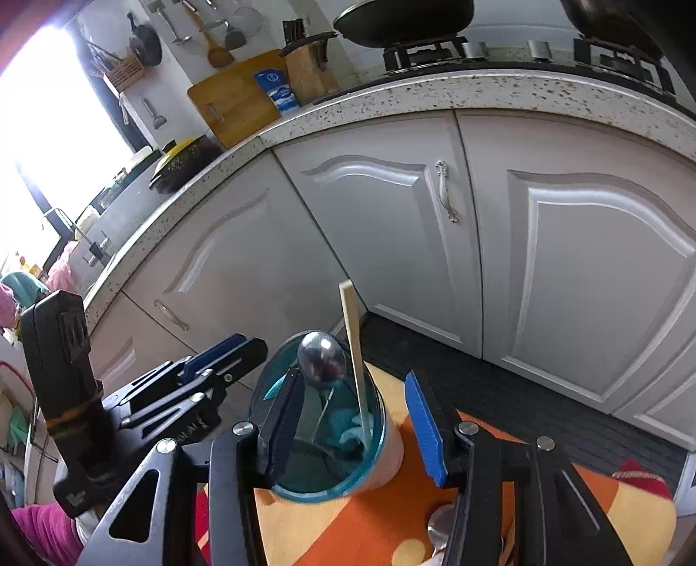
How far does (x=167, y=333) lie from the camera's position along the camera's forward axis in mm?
509

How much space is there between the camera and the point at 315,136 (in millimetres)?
427

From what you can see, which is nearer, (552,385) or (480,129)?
(480,129)

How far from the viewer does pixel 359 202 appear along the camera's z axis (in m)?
0.524

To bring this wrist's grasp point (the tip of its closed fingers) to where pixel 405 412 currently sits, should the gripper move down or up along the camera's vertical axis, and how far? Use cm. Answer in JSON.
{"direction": "down", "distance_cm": 7.8}

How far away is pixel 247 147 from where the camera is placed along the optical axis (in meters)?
0.478

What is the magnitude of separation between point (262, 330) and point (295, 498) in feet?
1.956

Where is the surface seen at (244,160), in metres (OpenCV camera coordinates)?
(-0.231, -0.325, 0.488)

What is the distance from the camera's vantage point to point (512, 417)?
592mm

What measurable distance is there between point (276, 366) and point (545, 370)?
63.3cm

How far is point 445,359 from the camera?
788 millimetres

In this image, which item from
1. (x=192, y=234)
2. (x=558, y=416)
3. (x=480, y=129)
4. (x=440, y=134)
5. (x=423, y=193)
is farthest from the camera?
(x=558, y=416)

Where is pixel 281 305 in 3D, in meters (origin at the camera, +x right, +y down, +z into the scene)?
(-0.191, -0.009, 0.729)

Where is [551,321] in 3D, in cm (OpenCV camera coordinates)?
(38.0, 2.5, 40.4)

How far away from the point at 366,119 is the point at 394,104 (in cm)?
7.7

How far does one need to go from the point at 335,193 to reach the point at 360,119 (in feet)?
0.772

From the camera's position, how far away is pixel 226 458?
0.199 ft

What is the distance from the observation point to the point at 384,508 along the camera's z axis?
216mm

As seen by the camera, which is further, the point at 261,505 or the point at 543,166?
the point at 261,505

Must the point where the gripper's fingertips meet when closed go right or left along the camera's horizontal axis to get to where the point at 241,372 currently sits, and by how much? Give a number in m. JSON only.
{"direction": "left", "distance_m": 0.070}

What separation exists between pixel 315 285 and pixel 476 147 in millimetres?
602

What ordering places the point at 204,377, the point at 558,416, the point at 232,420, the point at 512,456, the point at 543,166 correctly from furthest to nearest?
the point at 232,420 > the point at 558,416 > the point at 543,166 > the point at 204,377 > the point at 512,456

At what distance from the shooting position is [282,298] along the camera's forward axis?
72.4 cm

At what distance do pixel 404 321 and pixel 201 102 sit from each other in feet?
3.226

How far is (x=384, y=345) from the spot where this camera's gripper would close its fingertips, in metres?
0.797

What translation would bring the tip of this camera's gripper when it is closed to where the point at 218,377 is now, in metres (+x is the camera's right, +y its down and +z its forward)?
(-0.078, 0.003, 0.009)

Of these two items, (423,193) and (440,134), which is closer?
(440,134)
